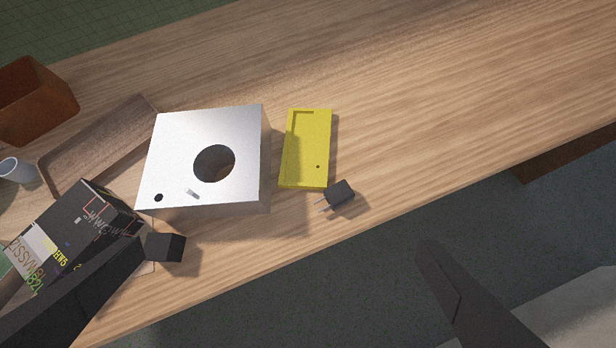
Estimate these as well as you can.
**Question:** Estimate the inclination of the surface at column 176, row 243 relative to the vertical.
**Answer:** 0°.

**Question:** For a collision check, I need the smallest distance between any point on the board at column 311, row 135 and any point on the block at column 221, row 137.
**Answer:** 1.2 cm.

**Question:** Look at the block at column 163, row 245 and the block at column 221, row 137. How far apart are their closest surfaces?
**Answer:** 2.1 cm.

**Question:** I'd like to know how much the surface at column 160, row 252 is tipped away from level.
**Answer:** 0°.

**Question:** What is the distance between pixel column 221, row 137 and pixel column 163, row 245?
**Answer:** 15.0 cm.

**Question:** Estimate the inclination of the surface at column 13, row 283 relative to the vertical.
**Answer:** 0°.

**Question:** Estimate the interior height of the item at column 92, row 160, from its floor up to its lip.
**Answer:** 1.1 cm.

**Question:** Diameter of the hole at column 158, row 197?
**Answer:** 1.1 cm.

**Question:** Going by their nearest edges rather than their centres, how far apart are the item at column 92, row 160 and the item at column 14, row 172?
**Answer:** 1.1 cm.

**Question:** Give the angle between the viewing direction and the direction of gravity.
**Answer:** 24°.

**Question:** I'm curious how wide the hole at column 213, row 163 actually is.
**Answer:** 5.4 cm.

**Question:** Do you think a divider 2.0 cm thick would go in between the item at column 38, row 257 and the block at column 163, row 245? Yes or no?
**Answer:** Yes.

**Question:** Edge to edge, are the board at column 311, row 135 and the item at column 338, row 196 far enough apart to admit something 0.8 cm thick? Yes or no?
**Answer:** No.

